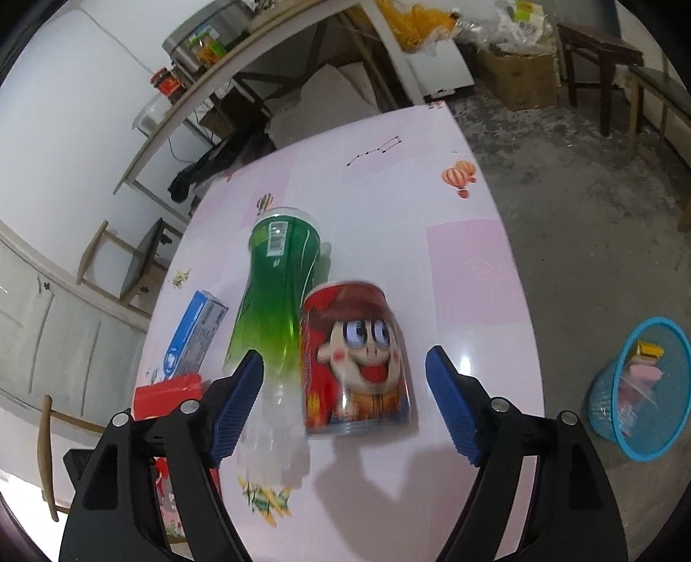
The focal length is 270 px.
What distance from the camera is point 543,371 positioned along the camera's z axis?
1.510ft

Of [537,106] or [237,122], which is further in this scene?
[237,122]

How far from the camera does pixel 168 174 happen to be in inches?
45.17

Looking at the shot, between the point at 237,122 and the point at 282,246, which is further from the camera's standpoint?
the point at 237,122

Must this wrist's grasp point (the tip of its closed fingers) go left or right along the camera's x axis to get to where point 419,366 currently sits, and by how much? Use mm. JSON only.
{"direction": "right", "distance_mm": 52}

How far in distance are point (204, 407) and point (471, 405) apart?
8.4 centimetres

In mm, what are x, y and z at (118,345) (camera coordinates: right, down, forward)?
(-1431, 377, 1223)

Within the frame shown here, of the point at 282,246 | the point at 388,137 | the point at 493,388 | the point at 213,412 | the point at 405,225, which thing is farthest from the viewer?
the point at 388,137

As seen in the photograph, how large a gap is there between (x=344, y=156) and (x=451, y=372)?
13.37 inches

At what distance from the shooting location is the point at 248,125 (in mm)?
977

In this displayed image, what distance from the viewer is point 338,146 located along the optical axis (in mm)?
369

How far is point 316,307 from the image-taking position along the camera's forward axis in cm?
15.8

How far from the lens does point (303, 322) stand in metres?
0.163

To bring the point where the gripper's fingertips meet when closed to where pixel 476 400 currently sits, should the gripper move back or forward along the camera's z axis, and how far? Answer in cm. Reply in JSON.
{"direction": "back", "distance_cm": 5.7}

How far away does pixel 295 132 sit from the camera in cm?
101.0

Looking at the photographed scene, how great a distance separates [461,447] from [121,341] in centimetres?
189.8

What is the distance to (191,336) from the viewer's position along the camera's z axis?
0.915ft

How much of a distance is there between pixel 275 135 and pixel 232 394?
1.116 m

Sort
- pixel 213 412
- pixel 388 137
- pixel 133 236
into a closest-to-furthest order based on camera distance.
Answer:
pixel 213 412
pixel 388 137
pixel 133 236

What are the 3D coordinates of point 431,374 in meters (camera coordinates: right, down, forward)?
(0.037, 0.037, 0.103)

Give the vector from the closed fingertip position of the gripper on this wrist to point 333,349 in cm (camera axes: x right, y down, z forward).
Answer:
(-0.6, -0.3, 0.7)

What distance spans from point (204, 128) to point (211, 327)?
5.149ft

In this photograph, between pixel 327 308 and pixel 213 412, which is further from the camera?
pixel 327 308

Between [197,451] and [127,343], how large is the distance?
1.862 meters

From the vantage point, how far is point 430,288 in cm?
19.5

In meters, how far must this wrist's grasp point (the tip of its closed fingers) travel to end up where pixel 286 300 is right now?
0.073

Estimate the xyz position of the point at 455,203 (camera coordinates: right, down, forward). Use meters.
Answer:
(0.103, -0.075, 0.219)
